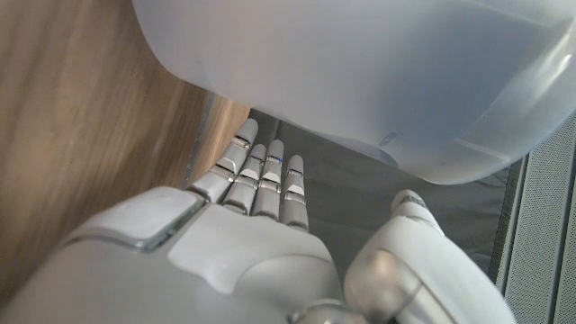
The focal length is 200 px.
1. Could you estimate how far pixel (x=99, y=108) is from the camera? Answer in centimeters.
12 cm, roughly.
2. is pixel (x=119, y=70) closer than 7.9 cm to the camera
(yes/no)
No
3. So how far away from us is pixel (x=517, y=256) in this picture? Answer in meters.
It's roughly 1.12 m from the lens.
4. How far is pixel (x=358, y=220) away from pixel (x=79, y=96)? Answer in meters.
That's roughly 0.59 m.
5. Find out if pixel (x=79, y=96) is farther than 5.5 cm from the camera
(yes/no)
Yes
